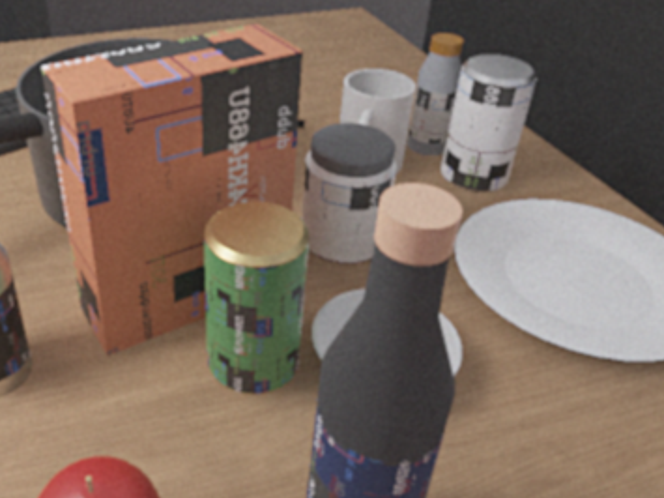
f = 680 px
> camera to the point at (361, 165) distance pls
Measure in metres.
0.536 m.
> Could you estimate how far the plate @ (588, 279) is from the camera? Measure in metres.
0.609 m.
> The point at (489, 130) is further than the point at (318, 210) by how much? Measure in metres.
0.094 m.
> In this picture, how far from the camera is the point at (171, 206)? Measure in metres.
0.448 m.
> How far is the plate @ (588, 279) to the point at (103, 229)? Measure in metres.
0.403 m.
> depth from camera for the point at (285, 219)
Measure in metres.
0.435 m.
